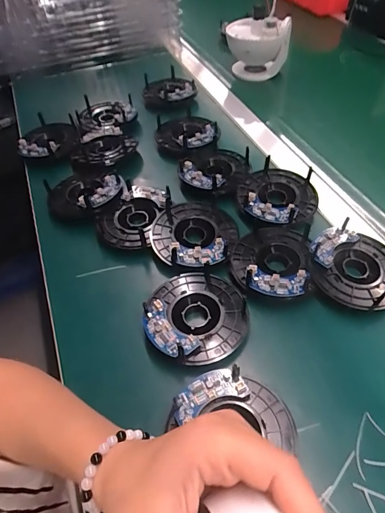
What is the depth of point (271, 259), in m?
0.38
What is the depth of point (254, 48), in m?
0.67
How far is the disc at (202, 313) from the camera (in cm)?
35.3
